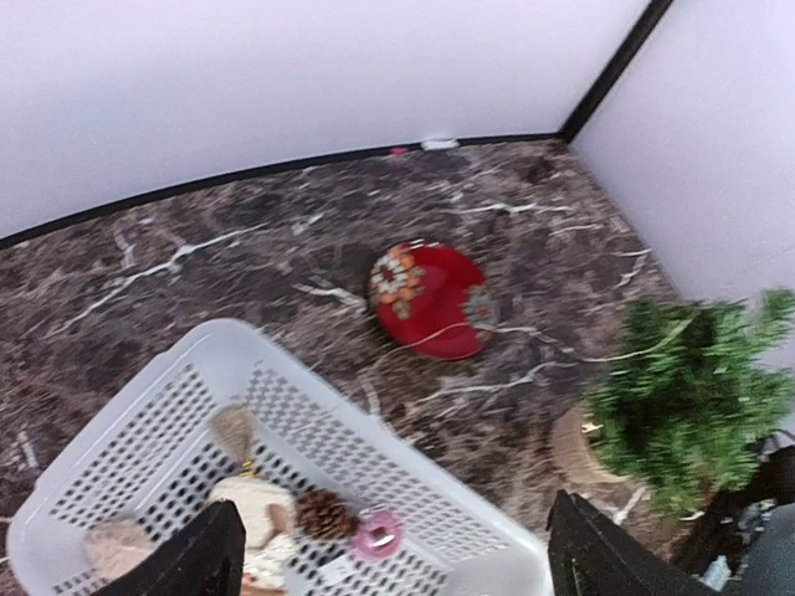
<question>After a vertical cut through the gripper's center, which piece, right or left, should I keep to get rid of the pine cone?</question>
<answer>Right.</answer>
<question>In an image editor, if I drag the gripper horizontally until it overlaps the pine cone, which direction, left or right, do I drag?</question>
<answer>Left.</answer>
